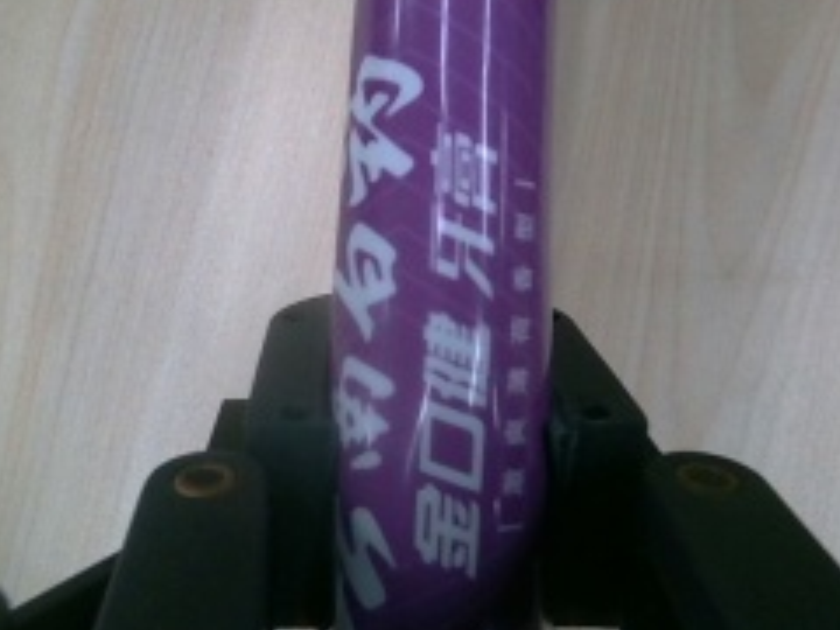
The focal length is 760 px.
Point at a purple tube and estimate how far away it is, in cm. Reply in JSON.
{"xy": [439, 281], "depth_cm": 7.6}
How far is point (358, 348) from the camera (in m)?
0.078
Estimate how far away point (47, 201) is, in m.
0.175
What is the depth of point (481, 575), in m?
0.075
